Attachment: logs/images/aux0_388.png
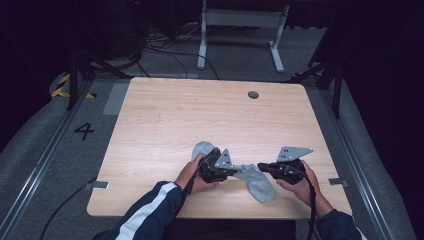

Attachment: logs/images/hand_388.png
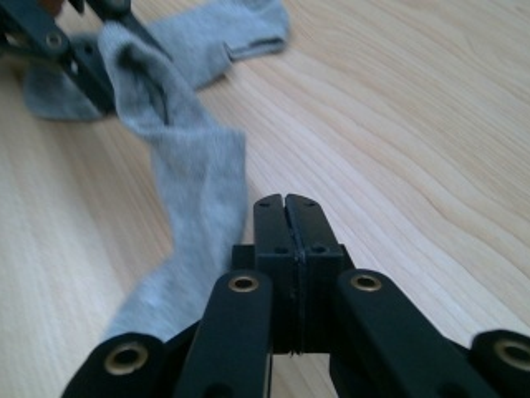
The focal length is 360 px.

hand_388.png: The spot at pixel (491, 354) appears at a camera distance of 0.05 m.
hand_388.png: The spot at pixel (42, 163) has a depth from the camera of 0.19 m.
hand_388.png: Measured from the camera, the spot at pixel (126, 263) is 0.16 m away.
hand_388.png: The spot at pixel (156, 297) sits 0.15 m from the camera.
